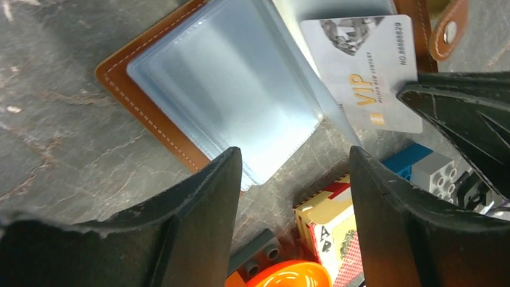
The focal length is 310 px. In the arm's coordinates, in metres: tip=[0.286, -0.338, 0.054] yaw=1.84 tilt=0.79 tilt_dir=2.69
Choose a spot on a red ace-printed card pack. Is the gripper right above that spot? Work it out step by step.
Red ace-printed card pack: pixel (335, 230)
Going straight down, the gripper lands at: (261, 131)
Gap right in the image ~ 0.052 m
Gap up in the image ~ -0.085 m
Image right, in the arm's axes = (cos(yaw), sin(yaw)) = (cos(1.84), sin(1.84)) = (-0.266, 0.964)
Image up, in the arm's axes = (-sin(yaw), cos(yaw)) = (-0.964, -0.266)
Move = gap right * image right + gap up * image up = 0.052 * (-0.266, 0.964) + (-0.085) * (-0.964, -0.266) = (0.068, 0.073) m
Goal = tip + move = (0.286, -0.338) + (0.068, 0.073) = (0.354, -0.265) m
Length of the move = sqrt(0.068**2 + 0.073**2) = 0.100 m
Lined up (within 0.02 m)? 0.100 >= 0.02, so no
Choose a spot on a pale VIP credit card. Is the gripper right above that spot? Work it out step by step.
Pale VIP credit card: pixel (366, 72)
Going straight down, the gripper lands at: (261, 131)
Gap right in the image ~ 0.048 m
Gap up in the image ~ 0.034 m
Image right, in the arm's axes = (cos(yaw), sin(yaw)) = (cos(1.84), sin(1.84)) = (-0.266, 0.964)
Image up, in the arm's axes = (-sin(yaw), cos(yaw)) = (-0.964, -0.266)
Move = gap right * image right + gap up * image up = 0.048 * (-0.266, 0.964) + 0.034 * (-0.964, -0.266) = (-0.046, 0.037) m
Goal = tip + move = (0.286, -0.338) + (-0.046, 0.037) = (0.240, -0.301) m
Length of the move = sqrt((-0.046)**2 + 0.037**2) = 0.059 m
Lined up (within 0.02 m)? 0.059 >= 0.02, so no
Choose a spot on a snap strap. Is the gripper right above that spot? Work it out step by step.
Snap strap: pixel (450, 19)
Going straight down, the gripper lands at: (261, 131)
Gap right in the image ~ 0.056 m
Gap up in the image ~ 0.061 m
Image right, in the arm's axes = (cos(yaw), sin(yaw)) = (cos(1.84), sin(1.84)) = (-0.266, 0.964)
Image up, in the arm's axes = (-sin(yaw), cos(yaw)) = (-0.964, -0.266)
Move = gap right * image right + gap up * image up = 0.056 * (-0.266, 0.964) + 0.061 * (-0.964, -0.266) = (-0.074, 0.038) m
Goal = tip + move = (0.286, -0.338) + (-0.074, 0.038) = (0.212, -0.300) m
Length of the move = sqrt((-0.074)**2 + 0.038**2) = 0.083 m
Lined up (within 0.02 m)? 0.083 >= 0.02, so no
